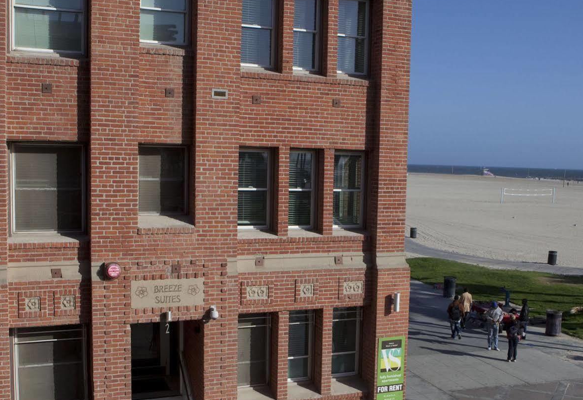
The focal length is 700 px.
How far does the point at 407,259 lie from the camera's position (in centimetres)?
4451

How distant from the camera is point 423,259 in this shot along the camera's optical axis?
44035 millimetres

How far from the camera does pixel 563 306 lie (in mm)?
30773

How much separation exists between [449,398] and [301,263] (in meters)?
7.85

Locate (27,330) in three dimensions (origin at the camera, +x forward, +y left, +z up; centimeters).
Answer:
(1337, 480, -239)

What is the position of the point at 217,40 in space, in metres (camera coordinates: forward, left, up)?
(13.47, 1.36, 2.97)

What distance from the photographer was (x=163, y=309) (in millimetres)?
13591

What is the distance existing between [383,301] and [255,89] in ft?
17.0

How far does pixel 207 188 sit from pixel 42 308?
3.58 metres

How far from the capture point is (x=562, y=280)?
37753 millimetres

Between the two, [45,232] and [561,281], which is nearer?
[45,232]

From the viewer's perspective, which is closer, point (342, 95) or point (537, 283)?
point (342, 95)

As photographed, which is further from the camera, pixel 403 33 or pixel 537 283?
pixel 537 283

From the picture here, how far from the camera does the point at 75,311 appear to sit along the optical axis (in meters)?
13.1

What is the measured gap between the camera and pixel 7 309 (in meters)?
12.6

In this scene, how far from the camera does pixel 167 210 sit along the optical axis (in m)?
14.0

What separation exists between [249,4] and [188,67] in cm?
189

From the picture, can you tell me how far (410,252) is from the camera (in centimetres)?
4771

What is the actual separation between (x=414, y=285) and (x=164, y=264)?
2455 centimetres

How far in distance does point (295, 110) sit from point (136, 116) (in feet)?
10.1

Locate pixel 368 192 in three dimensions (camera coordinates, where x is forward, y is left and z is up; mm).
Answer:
(15147, -1671, 166)
